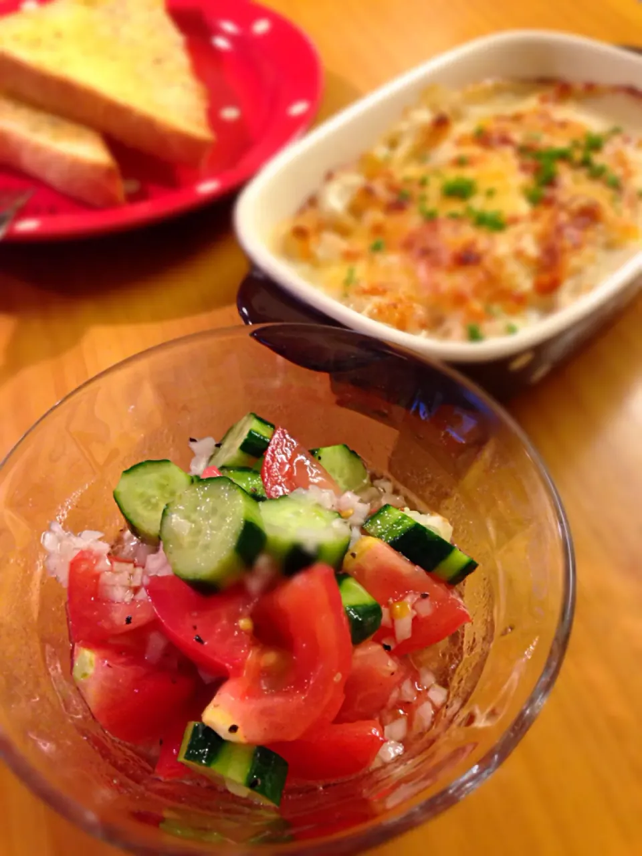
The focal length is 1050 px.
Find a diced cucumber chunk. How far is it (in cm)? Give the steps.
Location: (211, 532)
Edges: (196, 586), (229, 479)
Apparent span = sqrt((229 - 196)^2 + (586 - 479)^2) = 112 px
Physical span: about 2.6 cm
Distance = focal length * physical span / apparent span = 1050 * 2.6 / 112 = 24.4 cm
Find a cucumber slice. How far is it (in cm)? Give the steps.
Location: (419, 544)
Edges: (372, 515), (468, 574)
Apparent span = sqrt((468 - 372)^2 + (574 - 515)^2) = 113 px
Physical span: about 2.8 cm
Distance = focal length * physical span / apparent span = 1050 * 2.8 / 113 = 26.0 cm
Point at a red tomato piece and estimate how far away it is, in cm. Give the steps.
Location: (290, 665)
Edges: (249, 742), (333, 571)
Apparent span = sqrt((333 - 249)^2 + (742 - 571)^2) = 191 px
Physical span: about 4.2 cm
Distance = focal length * physical span / apparent span = 1050 * 4.2 / 191 = 23.1 cm
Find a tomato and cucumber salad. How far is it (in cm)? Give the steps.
Location: (262, 615)
Edges: (70, 626), (464, 605)
Apparent span = sqrt((464 - 70)^2 + (626 - 605)^2) = 395 px
Physical span: about 9.2 cm
Distance = focal length * physical span / apparent span = 1050 * 9.2 / 395 = 24.5 cm
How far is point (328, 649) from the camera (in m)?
0.232
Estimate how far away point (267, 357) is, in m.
0.310
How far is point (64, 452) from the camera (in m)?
0.291
